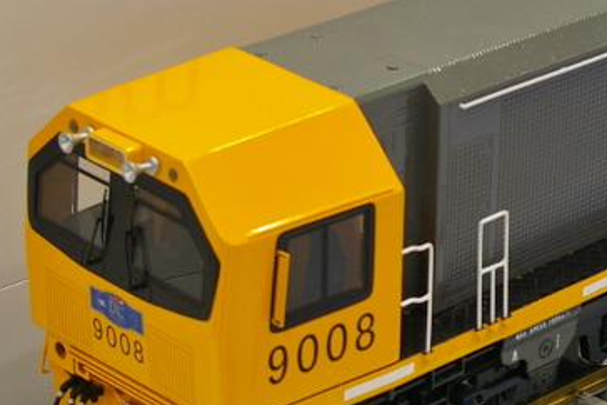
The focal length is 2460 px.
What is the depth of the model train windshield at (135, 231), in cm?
97.6
